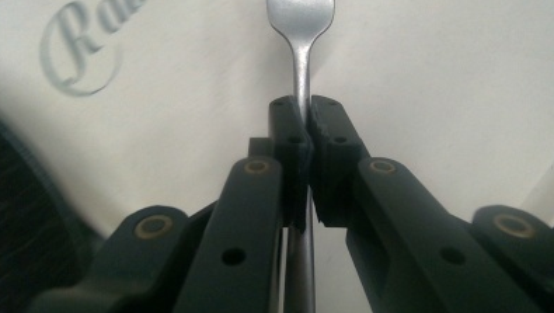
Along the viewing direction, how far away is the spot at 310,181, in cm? 9.6
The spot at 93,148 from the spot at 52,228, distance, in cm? 3.3
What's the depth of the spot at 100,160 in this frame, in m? 0.125
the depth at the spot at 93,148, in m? 0.125
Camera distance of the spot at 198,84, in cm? 13.0
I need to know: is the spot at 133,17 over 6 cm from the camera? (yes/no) yes
